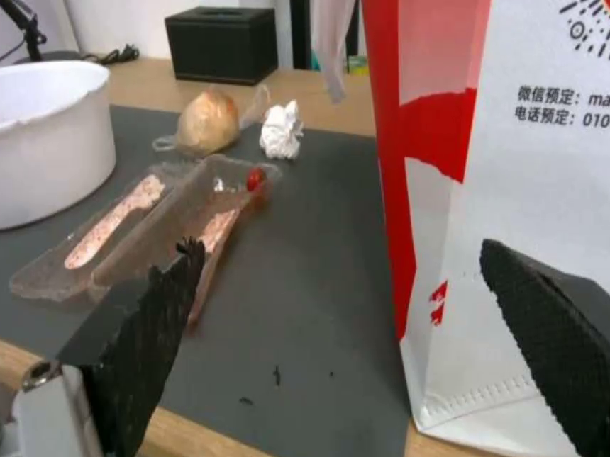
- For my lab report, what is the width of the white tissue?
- ~56 mm.
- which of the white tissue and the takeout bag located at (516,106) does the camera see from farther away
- The white tissue.
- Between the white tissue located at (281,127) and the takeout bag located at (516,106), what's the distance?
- ~369 mm.
